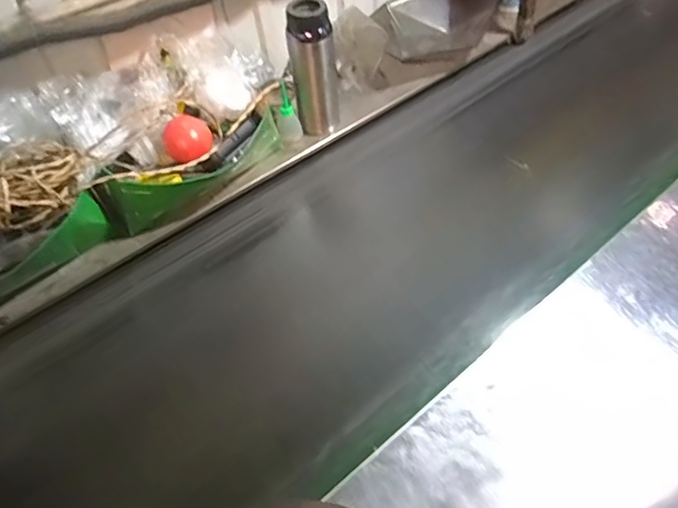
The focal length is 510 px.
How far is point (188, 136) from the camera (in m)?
0.824
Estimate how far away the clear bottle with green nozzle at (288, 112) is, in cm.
97.2
